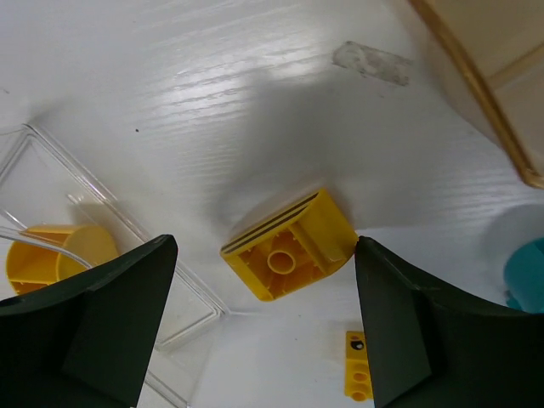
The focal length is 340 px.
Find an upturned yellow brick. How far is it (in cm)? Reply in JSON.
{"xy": [289, 246], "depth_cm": 14.9}
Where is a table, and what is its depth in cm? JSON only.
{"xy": [255, 102], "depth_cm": 14.4}
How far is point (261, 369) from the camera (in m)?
0.222
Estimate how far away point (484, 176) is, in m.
0.139
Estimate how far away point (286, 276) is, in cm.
15.8
